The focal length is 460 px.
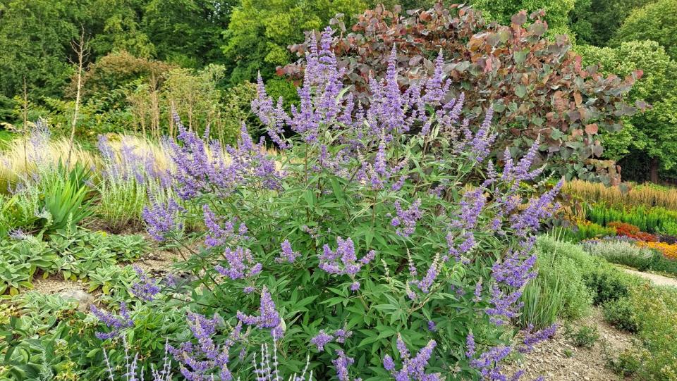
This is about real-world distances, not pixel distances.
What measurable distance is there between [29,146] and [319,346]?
7.67 metres

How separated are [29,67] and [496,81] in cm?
2848

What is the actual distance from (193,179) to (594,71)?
440 cm

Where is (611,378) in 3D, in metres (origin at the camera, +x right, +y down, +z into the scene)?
(2.58, 1.77, 4.32)

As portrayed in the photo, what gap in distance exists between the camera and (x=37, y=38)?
2650 cm

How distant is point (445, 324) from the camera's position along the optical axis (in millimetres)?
2541

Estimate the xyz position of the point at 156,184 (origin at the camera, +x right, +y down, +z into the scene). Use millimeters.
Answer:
(-2534, -79, 6402)

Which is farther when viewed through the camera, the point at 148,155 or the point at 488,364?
the point at 148,155

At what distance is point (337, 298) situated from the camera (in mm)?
2418

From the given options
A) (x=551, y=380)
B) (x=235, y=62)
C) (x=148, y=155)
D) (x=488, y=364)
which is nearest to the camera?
(x=488, y=364)

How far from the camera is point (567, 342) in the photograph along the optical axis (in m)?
4.93

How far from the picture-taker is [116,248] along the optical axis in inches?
205

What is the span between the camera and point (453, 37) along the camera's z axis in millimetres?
5605

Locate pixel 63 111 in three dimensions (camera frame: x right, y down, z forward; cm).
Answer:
(-834, -240, 1393)

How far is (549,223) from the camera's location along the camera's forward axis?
5516 mm

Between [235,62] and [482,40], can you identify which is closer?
[482,40]

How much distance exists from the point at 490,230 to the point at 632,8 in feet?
119

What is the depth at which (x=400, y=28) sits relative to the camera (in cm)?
544

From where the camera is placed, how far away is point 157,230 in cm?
271

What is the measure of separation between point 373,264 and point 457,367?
710 mm

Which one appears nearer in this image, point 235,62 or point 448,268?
point 448,268

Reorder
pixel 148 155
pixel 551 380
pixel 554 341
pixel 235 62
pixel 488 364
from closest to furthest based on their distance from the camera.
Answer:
pixel 488 364
pixel 551 380
pixel 554 341
pixel 148 155
pixel 235 62

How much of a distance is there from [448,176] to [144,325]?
2192 millimetres
